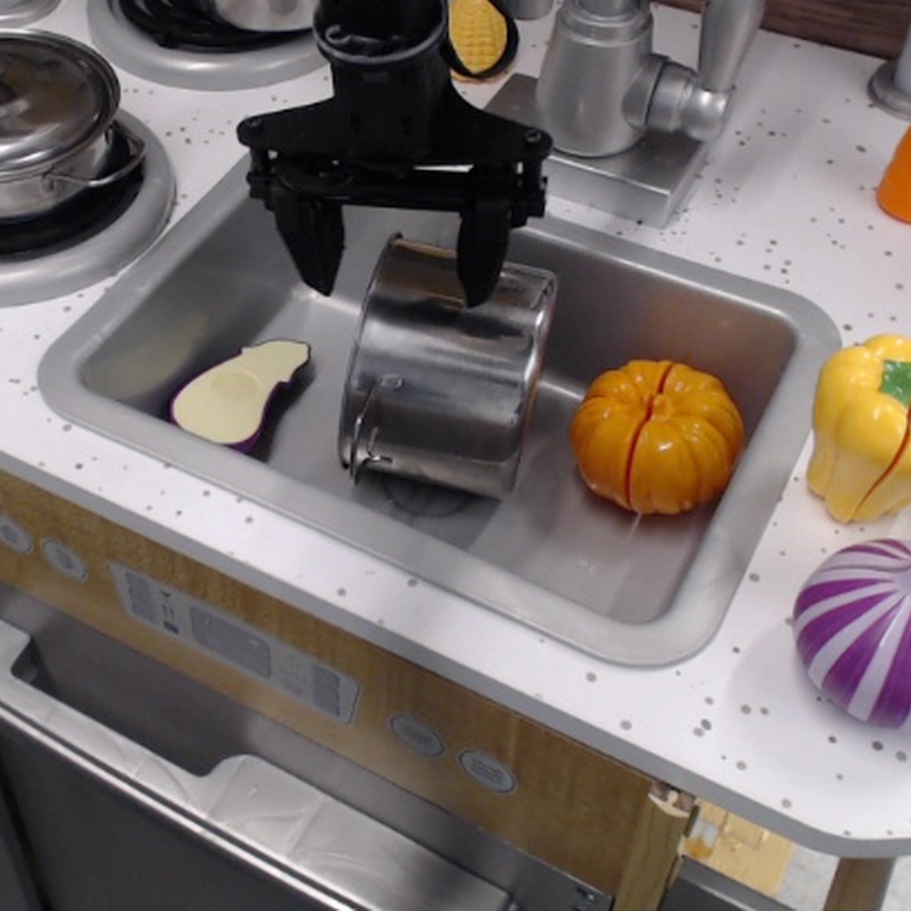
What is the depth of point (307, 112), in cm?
44.8
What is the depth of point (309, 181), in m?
0.453
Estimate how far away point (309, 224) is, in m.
0.458
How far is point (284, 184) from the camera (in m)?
0.449
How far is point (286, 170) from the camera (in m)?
0.452
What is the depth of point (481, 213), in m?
0.437
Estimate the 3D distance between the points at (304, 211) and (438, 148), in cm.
5.1
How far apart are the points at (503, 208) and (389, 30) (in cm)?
7.4
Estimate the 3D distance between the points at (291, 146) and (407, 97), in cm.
4.8
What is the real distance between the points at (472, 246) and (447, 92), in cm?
5.1
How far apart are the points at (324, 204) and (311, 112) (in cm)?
3.9
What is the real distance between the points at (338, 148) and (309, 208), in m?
0.026
